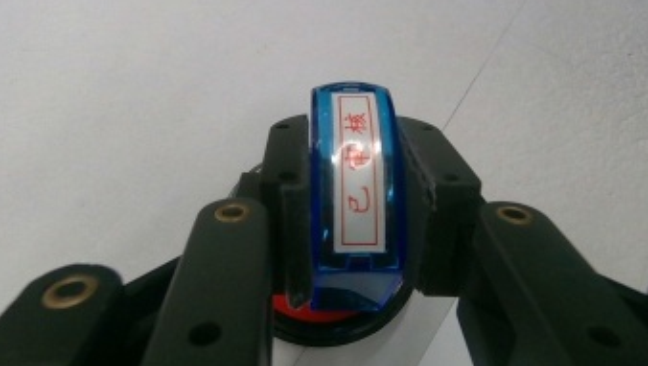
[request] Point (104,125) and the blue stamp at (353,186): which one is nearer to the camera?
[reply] The blue stamp at (353,186).
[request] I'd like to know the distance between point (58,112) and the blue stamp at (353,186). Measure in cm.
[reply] 13.4 cm.
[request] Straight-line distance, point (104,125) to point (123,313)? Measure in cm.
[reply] 12.2 cm.
